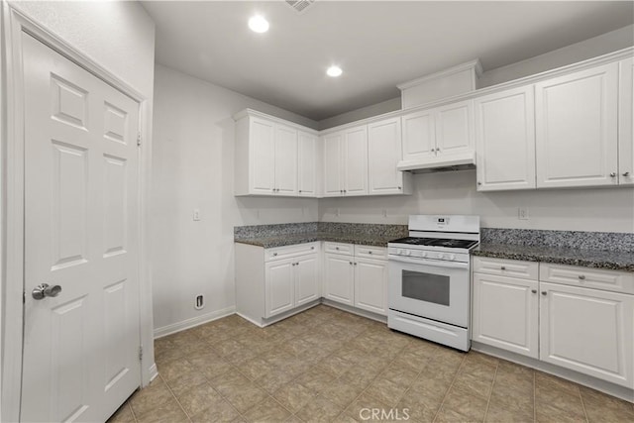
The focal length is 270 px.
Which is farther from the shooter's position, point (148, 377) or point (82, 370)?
point (148, 377)

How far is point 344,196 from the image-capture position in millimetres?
3730

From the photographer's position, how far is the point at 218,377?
6.68 feet

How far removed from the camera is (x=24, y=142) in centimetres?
112

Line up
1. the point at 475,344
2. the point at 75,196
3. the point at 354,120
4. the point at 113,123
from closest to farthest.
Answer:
the point at 75,196 < the point at 113,123 < the point at 475,344 < the point at 354,120

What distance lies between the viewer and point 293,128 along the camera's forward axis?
358 cm

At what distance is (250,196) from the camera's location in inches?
136

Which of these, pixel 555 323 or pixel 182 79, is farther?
pixel 182 79

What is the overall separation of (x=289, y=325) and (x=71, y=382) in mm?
1901

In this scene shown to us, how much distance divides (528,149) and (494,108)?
1.60 ft

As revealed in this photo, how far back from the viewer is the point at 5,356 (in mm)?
1058

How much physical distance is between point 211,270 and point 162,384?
4.25 feet

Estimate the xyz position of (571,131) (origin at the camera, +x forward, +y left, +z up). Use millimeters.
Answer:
(2156, -2051, 648)

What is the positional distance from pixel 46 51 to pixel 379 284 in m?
3.06

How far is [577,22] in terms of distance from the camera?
2.12m

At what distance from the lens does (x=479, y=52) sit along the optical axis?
8.29 feet

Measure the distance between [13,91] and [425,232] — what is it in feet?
11.0

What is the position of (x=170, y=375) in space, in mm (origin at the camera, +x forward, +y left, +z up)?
(2051, 1122, -1263)

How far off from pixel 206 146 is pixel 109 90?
4.86 feet

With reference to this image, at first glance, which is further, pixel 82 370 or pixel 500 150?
pixel 500 150

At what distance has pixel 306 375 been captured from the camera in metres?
2.06

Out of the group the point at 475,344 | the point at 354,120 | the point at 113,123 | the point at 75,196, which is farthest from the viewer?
the point at 354,120

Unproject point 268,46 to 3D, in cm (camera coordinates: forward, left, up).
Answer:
(243, 44, 150)
